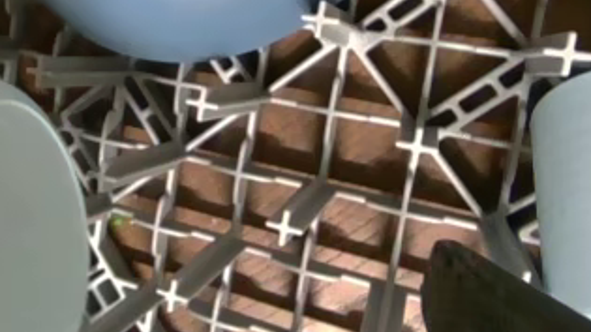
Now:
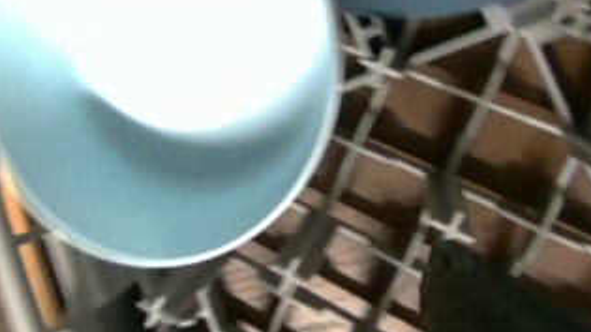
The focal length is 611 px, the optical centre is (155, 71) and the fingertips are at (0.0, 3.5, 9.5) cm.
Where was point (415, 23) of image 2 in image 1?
[265, 55]
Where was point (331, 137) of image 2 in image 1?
[218, 170]
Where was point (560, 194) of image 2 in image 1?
[411, 178]
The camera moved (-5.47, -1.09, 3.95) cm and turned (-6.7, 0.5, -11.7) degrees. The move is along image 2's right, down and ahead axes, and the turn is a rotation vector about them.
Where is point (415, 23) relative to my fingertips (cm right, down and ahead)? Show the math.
Same point in image 1: (265, 55)
Lens distortion: small
Without the rotation = (265, 55) rotated by (6.7, -0.5, 11.7) degrees = (269, 6)
Shift in x = 269 - 415 = -146 px
Pixels from centre = 269 - 155 = 114 px
Depth = (focal length · move right - pixels from centre · move ahead) / shift = (611 · (-5.47) - 114 · 3.95) / (-146) = (-3342.17 - 450.3) / (-146) = -3792.47 / (-146) = 26.0 cm
Right of the camera = (x - centre x) · depth / focal length = (415 - 155) · 26.0 / 611 = 11.1 cm
Down from the camera = (y - centre y) · depth / focal length = (23 - 71) · 26.0 / 611 = -2.0 cm
From the fingertips = (right, down, depth) - fingertips = (11.1, -2.0, 26.0) - (0.0, 3.5, 9.5) = (11.1, -5.5, 16.5) cm
Would the fingertips close on that exact spot? no
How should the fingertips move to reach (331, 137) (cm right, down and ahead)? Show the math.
Same point in image 1: (218, 170)
Lens distortion: small
Without the rotation = (218, 170) rotated by (6.7, -0.5, 11.7) degrees = (198, 108)
Shift in x = 198 - 331 = -133 px
Pixels from centre = 198 - 155 = 43 px
Depth = (focal length · move right - pixels from centre · move ahead) / shift = (611 · (-5.47) - 43 · 3.95) / (-133) = (-3342.17 - 169.85) / (-133) = -3512.02 / (-133) = 26.4 cm
Right of the camera = (x - centre x) · depth / focal length = (331 - 155) · 26.4 / 611 = 7.6 cm
Down from the camera = (y - centre y) · depth / focal length = (137 - 71) · 26.4 / 611 = 2.9 cm
From the fingertips = (right, down, depth) - fingertips = (7.6, 2.9, 26.4) - (0.0, 3.5, 9.5) = (7.6, -0.6, 16.9) cm
Would the fingertips close on that exact spot? no
